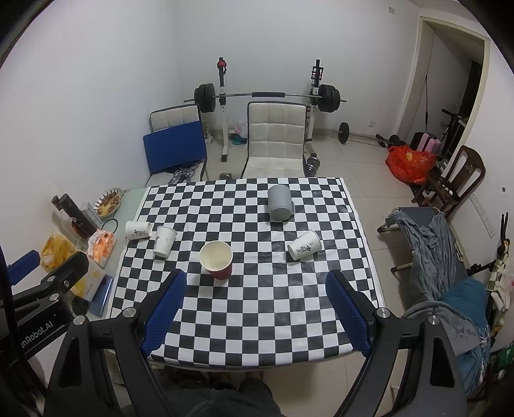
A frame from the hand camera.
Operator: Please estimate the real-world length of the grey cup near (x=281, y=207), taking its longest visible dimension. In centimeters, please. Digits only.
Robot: 13.5
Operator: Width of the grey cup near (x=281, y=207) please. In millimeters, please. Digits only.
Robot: 84
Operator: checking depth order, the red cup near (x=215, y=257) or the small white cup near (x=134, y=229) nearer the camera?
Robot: red cup
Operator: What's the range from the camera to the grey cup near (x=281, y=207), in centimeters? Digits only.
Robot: 65.6
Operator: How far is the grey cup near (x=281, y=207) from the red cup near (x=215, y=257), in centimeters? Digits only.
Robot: 27.3
